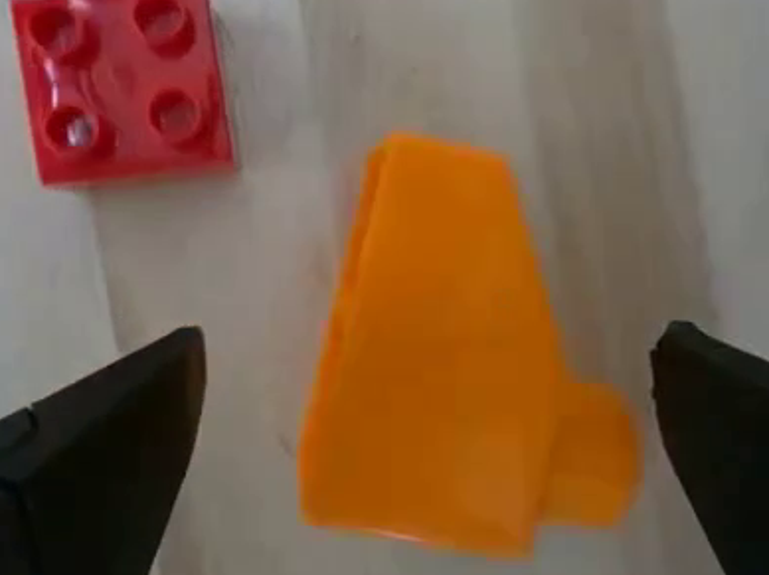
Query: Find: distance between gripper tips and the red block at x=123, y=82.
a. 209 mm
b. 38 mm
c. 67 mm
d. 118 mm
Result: c
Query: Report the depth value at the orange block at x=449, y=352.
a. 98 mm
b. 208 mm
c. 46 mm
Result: a
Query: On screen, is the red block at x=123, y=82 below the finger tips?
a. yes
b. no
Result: b
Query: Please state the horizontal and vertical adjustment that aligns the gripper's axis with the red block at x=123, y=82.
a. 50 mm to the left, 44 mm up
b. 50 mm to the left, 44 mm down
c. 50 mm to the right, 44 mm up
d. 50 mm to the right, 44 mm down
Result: a
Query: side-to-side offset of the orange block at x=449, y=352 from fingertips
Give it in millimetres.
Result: 3 mm to the right.
